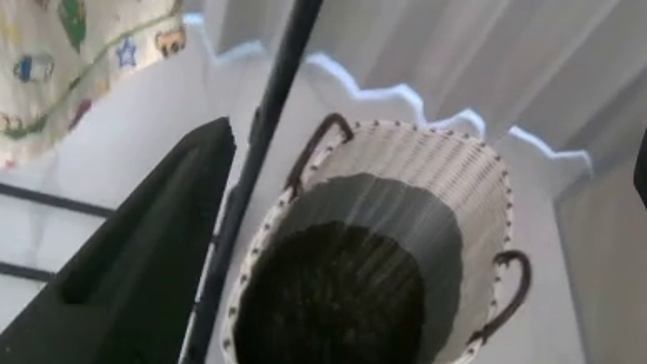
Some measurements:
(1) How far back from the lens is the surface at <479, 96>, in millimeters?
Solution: 1399 millimeters.
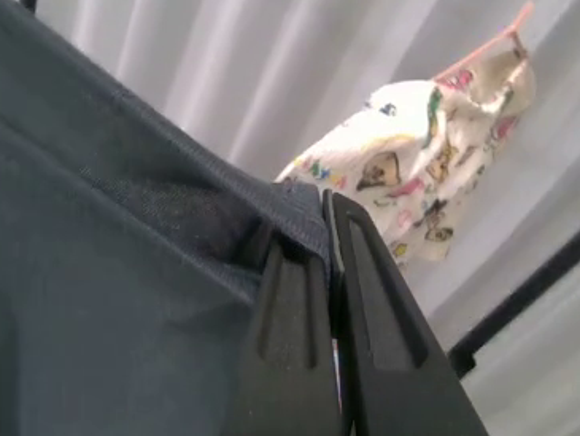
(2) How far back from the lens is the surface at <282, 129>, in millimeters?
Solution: 1294 millimeters.
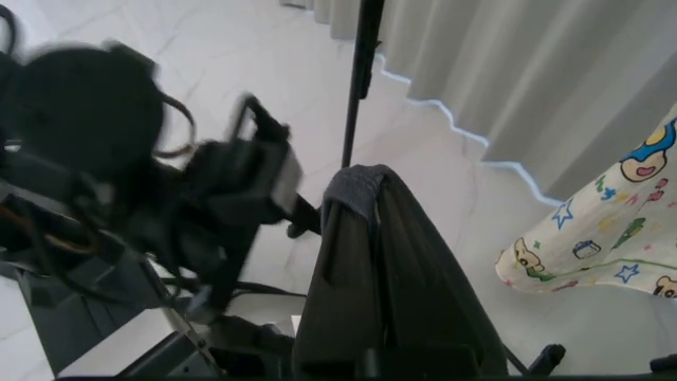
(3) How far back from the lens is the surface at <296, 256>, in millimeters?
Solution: 1015 millimeters.
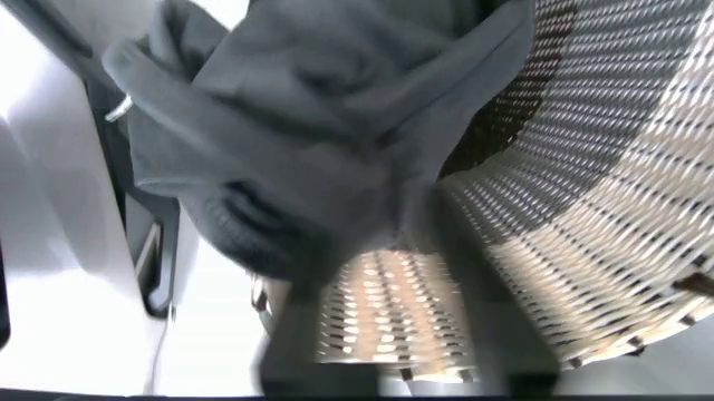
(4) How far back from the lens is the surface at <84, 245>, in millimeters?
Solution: 368 millimeters.
